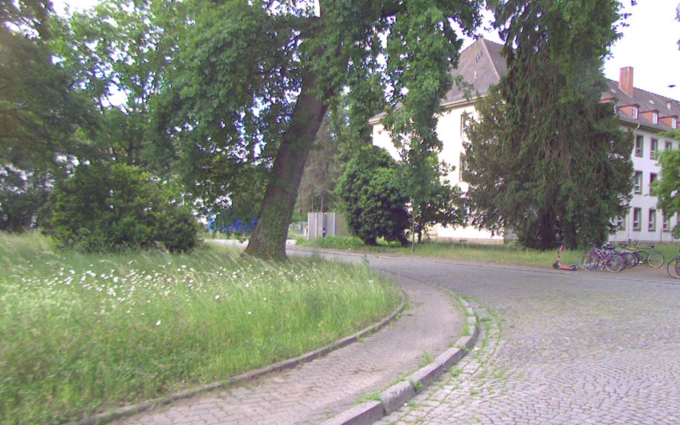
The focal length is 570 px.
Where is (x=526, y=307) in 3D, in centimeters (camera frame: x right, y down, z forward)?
(382, 187, 1161)

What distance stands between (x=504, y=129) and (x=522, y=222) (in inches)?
203

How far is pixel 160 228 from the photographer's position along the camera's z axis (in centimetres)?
2213

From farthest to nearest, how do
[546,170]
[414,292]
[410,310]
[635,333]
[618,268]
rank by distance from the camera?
[546,170]
[618,268]
[414,292]
[410,310]
[635,333]

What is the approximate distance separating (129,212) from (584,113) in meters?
25.9

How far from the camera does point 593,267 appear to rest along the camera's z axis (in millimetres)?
24099

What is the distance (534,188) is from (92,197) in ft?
70.0

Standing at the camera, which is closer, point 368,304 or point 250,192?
point 368,304

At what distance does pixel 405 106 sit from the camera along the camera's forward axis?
1139cm

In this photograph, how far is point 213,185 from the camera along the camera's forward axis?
2007 cm

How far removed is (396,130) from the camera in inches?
481

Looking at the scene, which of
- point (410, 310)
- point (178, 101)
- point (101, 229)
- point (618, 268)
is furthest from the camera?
point (618, 268)

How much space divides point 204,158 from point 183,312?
42.2 feet

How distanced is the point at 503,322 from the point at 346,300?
117 inches

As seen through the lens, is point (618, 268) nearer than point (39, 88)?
No

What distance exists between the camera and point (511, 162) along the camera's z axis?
31.1m

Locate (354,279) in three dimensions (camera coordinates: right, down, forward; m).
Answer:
(0.32, 1.33, 11.79)

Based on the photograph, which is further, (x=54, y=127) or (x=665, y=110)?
(x=665, y=110)

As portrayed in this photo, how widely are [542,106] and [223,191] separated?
59.0 feet

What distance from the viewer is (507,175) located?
31.2 m

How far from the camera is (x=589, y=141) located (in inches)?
1179

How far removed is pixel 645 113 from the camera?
59.1 meters

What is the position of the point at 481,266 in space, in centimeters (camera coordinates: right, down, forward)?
(576, 214, 2319)
